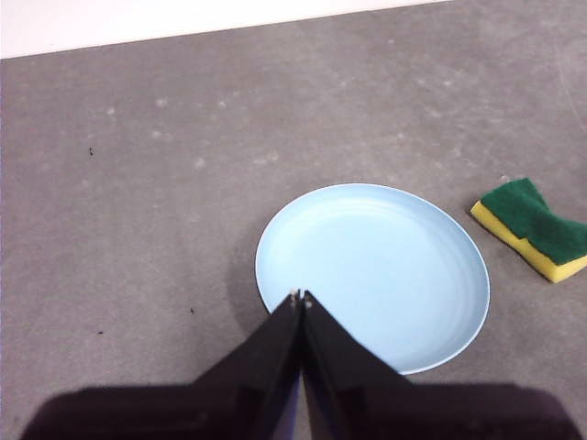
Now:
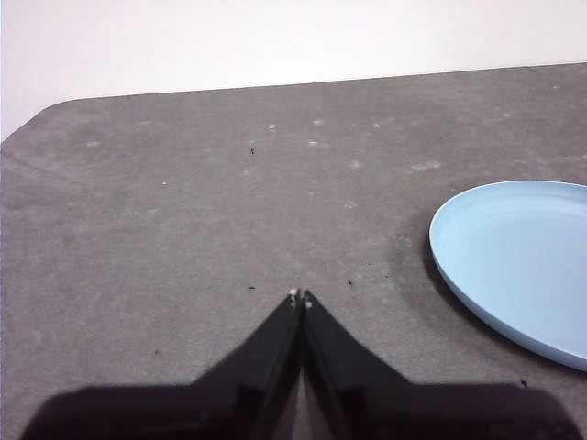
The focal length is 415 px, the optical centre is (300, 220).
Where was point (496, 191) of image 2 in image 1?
[317, 196]
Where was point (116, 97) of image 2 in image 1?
out of view
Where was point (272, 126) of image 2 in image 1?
[111, 110]
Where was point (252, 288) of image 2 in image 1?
[100, 333]
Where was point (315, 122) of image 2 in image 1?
[158, 102]
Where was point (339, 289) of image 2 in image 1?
[182, 319]
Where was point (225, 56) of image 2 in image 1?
[44, 15]
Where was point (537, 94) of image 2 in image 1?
[373, 53]
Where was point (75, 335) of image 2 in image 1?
out of view
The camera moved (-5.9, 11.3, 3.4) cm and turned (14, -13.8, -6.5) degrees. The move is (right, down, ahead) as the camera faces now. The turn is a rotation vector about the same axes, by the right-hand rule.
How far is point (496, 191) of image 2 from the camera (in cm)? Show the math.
Match in image 1: (317, 196)
Lens distortion: small
With the camera's turn undone = (317, 196) rotated by (-14, 13.8, 6.5) degrees = (418, 308)
Parallax in y = 308 - 191 = 117 px
Pixels from centre = 308 - 220 = 88 px
Depth = (focal length · move down - pixels from centre · move ahead) / parallax = (415 · 11.3 - 88 · 3.4) / 117 = (4689.5 - 299.2) / 117 = 4390.3 / 117 = 37.5 cm
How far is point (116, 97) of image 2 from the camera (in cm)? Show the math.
Match in image 1: out of view, so can't triangulate
Depth by eye ≈ 72.6 cm
